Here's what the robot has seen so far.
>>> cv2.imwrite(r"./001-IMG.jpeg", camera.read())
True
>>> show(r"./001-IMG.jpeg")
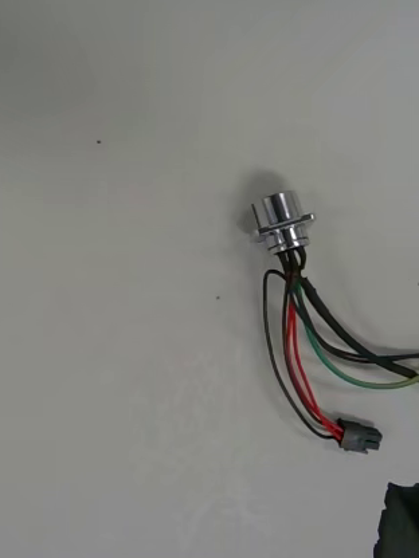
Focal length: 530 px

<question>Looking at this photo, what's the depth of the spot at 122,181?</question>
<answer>About 11.3in.</answer>
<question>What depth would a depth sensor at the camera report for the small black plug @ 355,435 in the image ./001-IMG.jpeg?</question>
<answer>The depth is 12.6in.</answer>
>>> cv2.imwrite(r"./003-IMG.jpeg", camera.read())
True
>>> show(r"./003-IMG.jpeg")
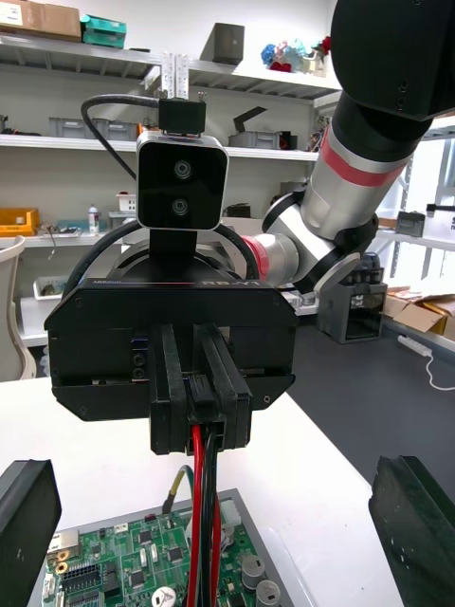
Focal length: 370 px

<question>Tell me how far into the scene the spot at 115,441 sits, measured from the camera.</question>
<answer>Somewhere near 27.0in.</answer>
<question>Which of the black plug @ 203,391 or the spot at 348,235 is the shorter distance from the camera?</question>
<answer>That would be the black plug @ 203,391.</answer>
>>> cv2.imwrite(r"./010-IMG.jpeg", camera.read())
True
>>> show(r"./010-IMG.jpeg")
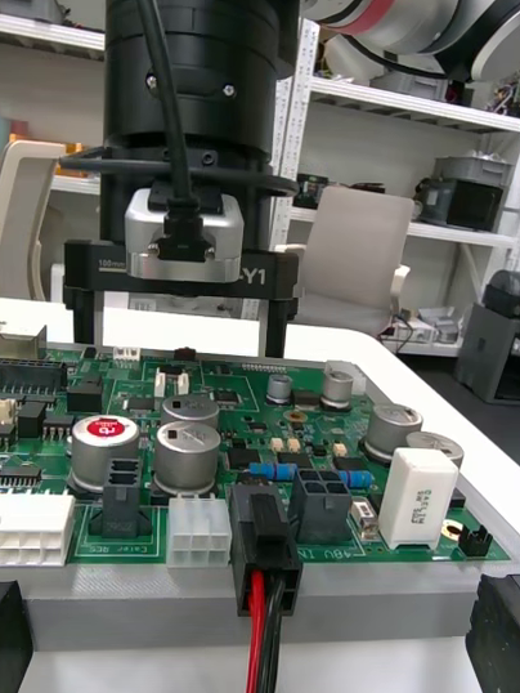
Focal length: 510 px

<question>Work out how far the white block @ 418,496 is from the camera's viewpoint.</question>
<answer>I'd estimate 4.9in.</answer>
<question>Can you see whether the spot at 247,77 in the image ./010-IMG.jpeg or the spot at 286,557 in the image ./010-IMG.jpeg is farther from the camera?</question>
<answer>That would be the spot at 247,77 in the image ./010-IMG.jpeg.</answer>
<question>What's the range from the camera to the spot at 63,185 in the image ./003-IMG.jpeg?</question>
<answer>The depth is 97.9in.</answer>
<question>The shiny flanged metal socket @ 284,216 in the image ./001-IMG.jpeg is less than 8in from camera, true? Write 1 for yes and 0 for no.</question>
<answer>0</answer>
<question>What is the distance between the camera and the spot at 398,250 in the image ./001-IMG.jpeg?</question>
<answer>Around 12.3in.</answer>
